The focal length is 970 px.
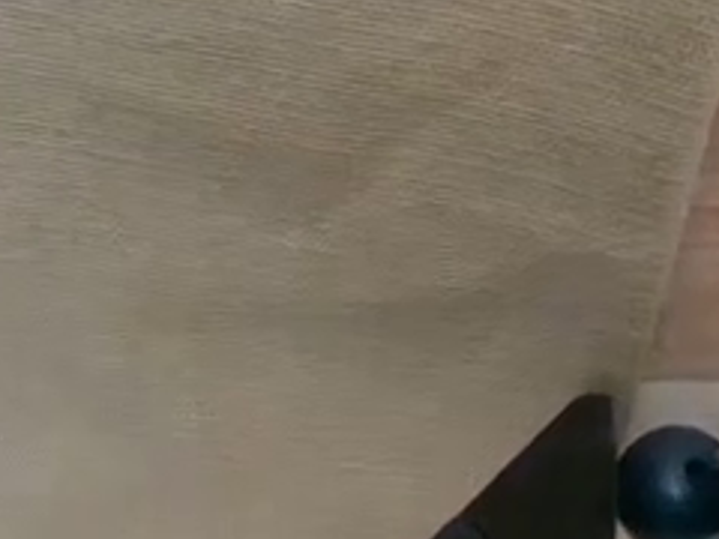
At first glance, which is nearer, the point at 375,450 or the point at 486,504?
the point at 486,504

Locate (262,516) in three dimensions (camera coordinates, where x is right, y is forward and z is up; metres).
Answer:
(-0.011, 0.127, -0.031)

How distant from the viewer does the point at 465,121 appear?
0.314 feet

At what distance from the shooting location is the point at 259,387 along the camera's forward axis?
11.7 cm

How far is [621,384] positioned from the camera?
10.8cm

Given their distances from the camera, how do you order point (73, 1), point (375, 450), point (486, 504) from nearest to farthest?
point (486, 504) → point (73, 1) → point (375, 450)

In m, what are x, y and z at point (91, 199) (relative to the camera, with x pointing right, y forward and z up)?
(-0.026, 0.108, 0.007)

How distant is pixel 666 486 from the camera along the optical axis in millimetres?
97

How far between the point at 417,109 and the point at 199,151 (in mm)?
23

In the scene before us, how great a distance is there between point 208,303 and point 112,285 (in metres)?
0.010

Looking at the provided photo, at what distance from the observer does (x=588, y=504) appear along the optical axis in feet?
0.249

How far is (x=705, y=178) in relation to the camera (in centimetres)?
9.3

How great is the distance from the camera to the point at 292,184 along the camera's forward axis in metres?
0.103

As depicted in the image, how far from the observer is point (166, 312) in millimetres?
114

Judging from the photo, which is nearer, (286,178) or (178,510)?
(286,178)

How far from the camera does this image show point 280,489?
12.4 cm

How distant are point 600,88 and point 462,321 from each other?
0.101 ft

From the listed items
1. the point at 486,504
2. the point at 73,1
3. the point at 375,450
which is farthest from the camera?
the point at 375,450

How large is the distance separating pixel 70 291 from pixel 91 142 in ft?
0.061

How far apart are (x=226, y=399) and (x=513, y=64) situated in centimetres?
5.3

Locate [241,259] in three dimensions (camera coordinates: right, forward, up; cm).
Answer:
(-1.2, 10.9, 0.1)
